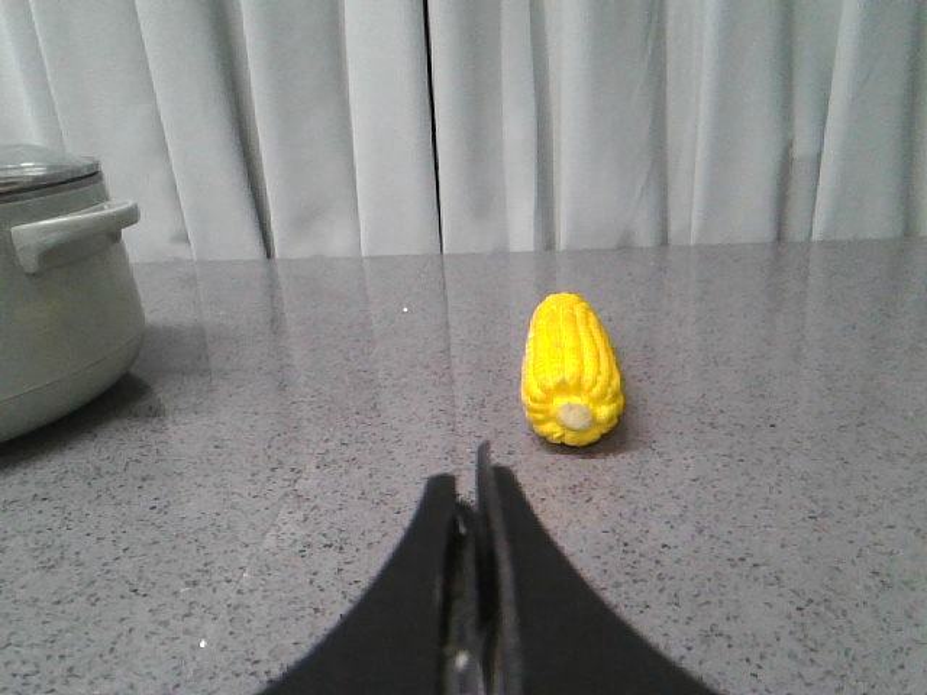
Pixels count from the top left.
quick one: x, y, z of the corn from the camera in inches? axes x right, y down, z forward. (2.1, 0.8, 13.6)
